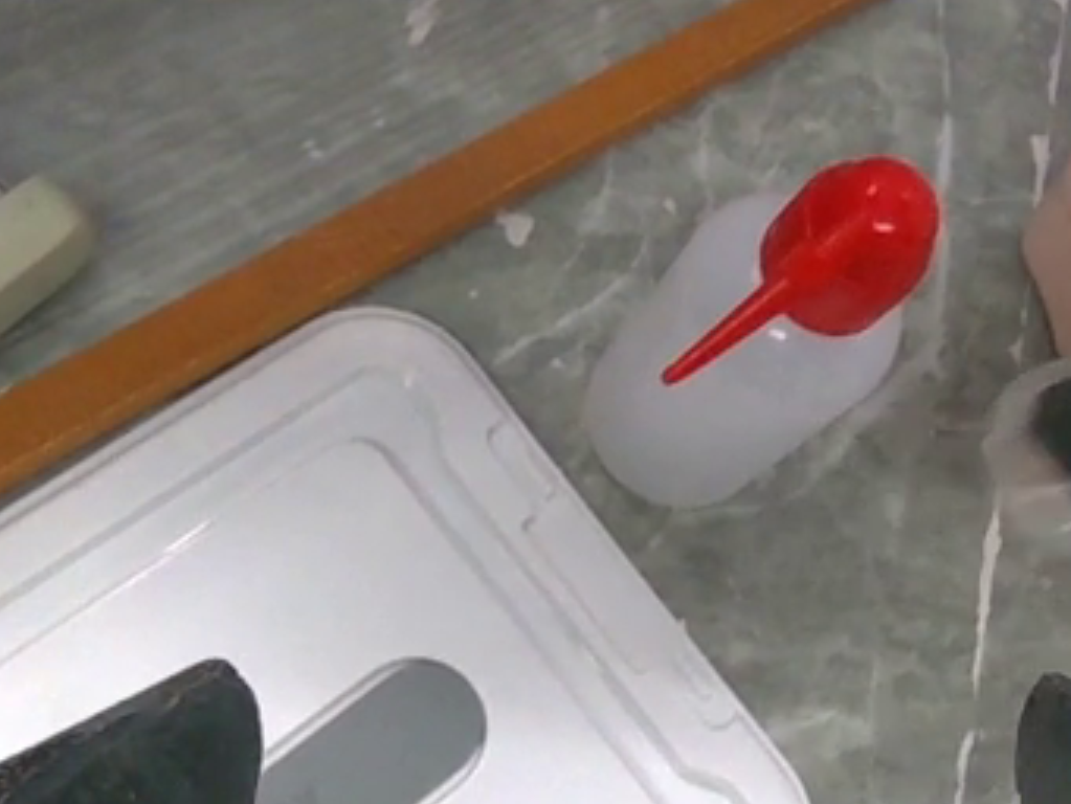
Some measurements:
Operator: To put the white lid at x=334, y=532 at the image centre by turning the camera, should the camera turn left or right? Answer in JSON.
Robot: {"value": "left"}
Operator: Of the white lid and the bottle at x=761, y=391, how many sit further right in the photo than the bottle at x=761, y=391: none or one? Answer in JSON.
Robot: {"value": "none"}
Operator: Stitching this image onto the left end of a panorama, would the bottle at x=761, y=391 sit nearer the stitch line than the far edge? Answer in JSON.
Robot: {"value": "yes"}
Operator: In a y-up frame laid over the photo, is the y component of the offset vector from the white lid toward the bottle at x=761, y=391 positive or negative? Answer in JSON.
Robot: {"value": "positive"}
